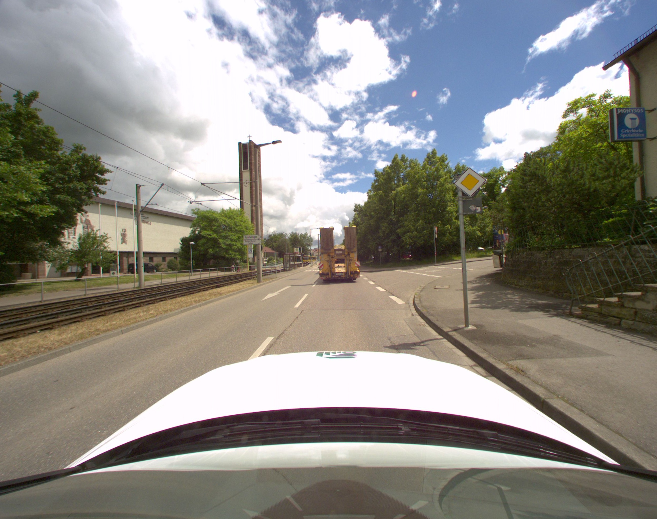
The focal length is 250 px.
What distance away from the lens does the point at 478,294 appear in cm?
801

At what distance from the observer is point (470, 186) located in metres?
4.78

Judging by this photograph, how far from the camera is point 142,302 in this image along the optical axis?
10.0 meters

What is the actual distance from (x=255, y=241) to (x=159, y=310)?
9.91 metres

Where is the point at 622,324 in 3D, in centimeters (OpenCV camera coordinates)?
(505, 114, 429)

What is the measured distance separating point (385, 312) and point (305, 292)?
16.6 ft

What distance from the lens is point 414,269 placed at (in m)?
22.5

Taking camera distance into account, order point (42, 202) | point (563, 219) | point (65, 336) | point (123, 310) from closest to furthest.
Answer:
point (65, 336) < point (563, 219) < point (123, 310) < point (42, 202)

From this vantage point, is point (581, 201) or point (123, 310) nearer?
point (581, 201)

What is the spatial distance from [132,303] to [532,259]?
15.6m

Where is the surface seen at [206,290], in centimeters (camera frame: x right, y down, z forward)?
(-764, 195, 1489)

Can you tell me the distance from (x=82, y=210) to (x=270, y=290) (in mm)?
15178

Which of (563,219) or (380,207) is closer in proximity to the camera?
(563,219)

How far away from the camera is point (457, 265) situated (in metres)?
20.5

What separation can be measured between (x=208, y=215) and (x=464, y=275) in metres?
39.6

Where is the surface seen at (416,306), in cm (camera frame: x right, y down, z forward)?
(242, 139, 712)

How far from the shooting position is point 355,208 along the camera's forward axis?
44.7 metres

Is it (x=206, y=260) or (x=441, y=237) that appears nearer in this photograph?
(x=441, y=237)

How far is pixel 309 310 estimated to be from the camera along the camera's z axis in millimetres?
7329

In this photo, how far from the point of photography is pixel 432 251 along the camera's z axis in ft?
102

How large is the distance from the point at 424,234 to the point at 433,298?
20.1 m

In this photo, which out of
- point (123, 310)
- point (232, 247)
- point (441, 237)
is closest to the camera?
point (123, 310)

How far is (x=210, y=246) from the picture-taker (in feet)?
129
